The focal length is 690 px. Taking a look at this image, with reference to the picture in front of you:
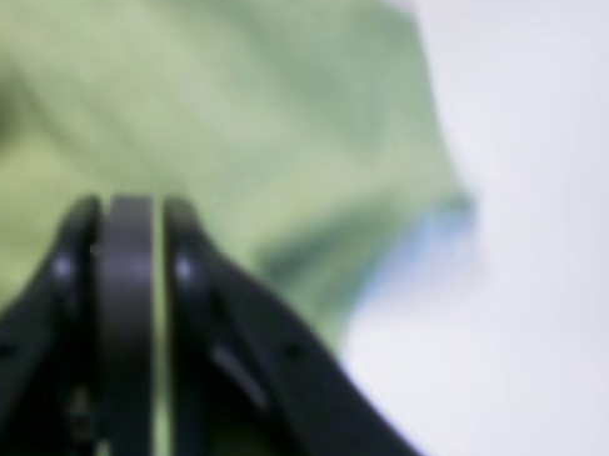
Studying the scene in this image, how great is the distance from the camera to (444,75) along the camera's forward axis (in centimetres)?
28.0

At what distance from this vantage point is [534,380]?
0.238 metres

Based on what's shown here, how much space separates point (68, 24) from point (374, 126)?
11.0 cm

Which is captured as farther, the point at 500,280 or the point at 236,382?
the point at 500,280

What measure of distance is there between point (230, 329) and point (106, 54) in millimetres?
164

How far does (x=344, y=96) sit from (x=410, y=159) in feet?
0.104

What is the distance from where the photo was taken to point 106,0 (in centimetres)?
23.3

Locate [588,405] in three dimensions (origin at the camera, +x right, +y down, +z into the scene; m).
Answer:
(0.090, 0.059, 0.242)

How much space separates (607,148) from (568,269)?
6.0 cm

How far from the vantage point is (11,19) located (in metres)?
0.214

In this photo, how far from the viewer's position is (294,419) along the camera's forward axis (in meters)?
0.071

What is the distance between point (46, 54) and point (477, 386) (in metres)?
0.173

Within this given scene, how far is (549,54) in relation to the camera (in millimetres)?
307

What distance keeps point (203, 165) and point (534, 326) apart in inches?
4.81

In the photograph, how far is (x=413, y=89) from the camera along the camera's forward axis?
269 mm

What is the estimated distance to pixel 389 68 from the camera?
0.880 feet

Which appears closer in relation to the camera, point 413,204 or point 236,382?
point 236,382

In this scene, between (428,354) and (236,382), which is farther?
(428,354)

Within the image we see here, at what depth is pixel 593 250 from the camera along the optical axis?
10.72 inches

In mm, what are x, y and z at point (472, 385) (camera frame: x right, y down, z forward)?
(51, 50, 228)

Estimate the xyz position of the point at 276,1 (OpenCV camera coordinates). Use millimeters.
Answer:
(-12, -80, 260)
